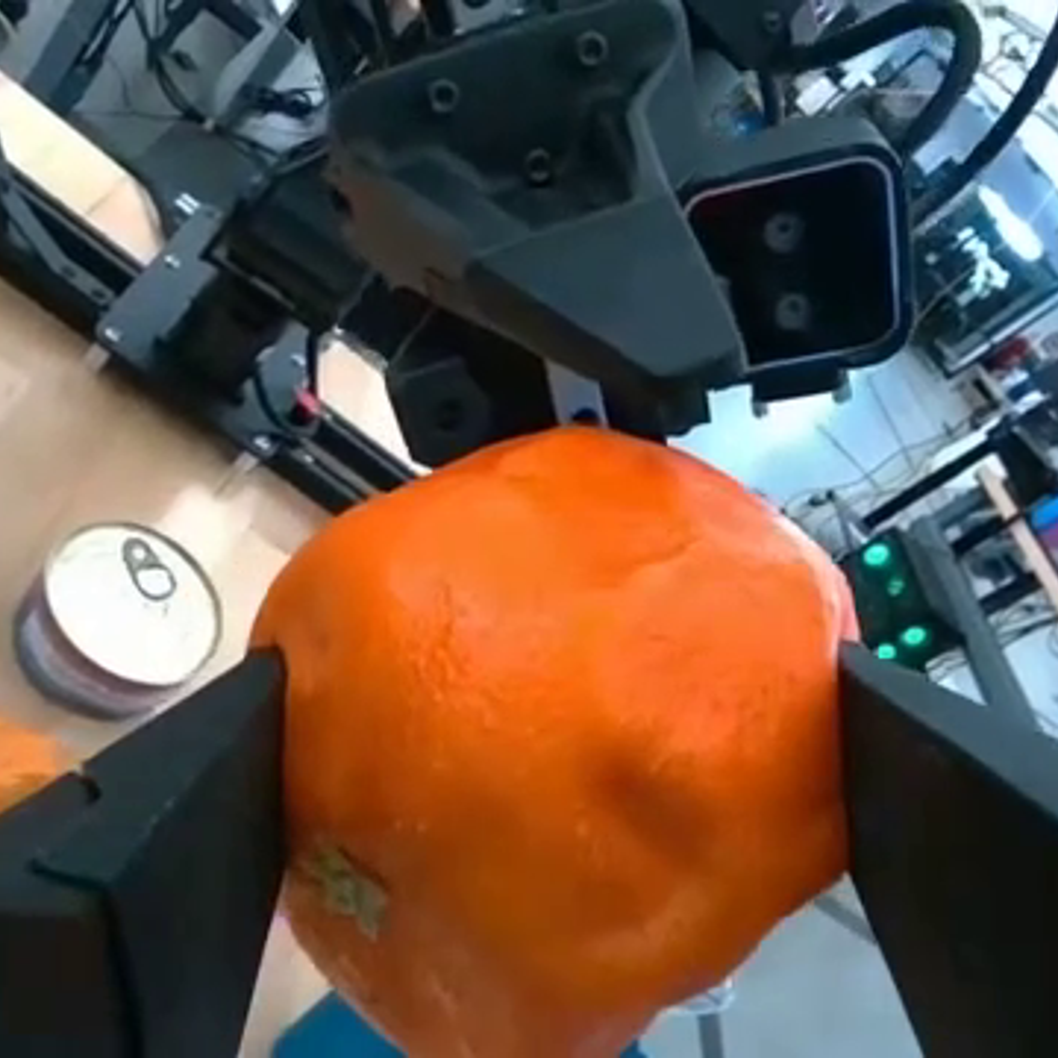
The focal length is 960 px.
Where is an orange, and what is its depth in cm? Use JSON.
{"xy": [551, 733], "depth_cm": 8.7}
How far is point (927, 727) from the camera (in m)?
0.082
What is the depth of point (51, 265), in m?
0.554
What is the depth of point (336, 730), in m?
0.091
